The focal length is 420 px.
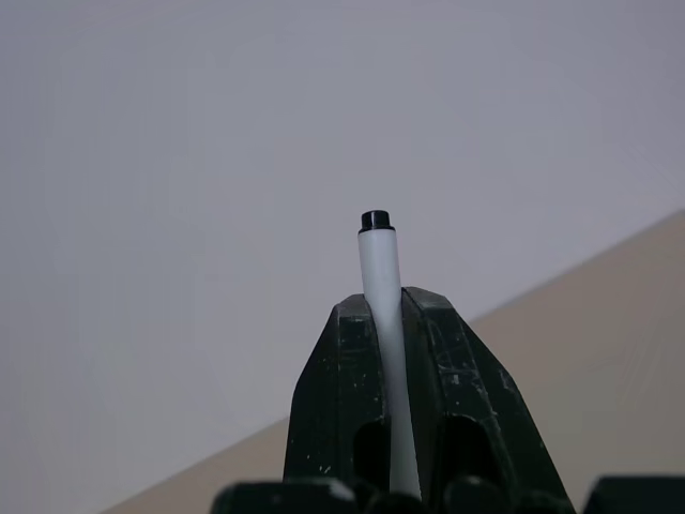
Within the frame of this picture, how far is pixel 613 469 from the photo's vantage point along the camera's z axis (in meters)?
0.285

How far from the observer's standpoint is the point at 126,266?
1.699 ft

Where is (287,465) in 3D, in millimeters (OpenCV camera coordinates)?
(-8, 28, 58)

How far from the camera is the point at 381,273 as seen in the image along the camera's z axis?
94 millimetres

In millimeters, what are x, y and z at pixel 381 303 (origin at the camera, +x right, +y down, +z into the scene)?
(8, 9, 91)

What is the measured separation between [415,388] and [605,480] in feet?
0.107

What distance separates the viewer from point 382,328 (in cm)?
8.9

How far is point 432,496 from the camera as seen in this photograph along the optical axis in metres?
0.065

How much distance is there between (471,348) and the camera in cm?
6.9

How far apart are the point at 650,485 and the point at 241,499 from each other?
47mm

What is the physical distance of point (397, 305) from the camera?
9.1 centimetres

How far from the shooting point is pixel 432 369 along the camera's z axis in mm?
66

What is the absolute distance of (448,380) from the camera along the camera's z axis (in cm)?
6.4

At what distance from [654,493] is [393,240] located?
63 millimetres

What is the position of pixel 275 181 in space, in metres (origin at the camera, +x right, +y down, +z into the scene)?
(-0.084, -0.098, 0.531)
